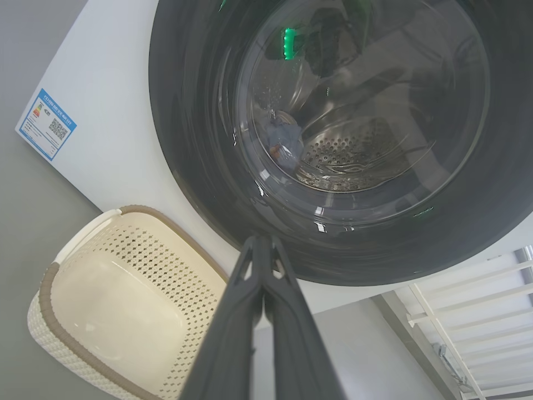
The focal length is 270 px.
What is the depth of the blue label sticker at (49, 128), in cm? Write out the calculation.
True span ~ 7.0 cm
Opposite edges: (29, 109), (64, 142)
Apparent span = sqrt((64 - 29)**2 + (142 - 109)**2) = 48 px
Distance = focal length * true span / apparent span = 270 * 7.0 / 48 = 39.4 cm
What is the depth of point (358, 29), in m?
0.298
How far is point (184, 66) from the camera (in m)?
0.294
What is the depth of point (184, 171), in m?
0.360
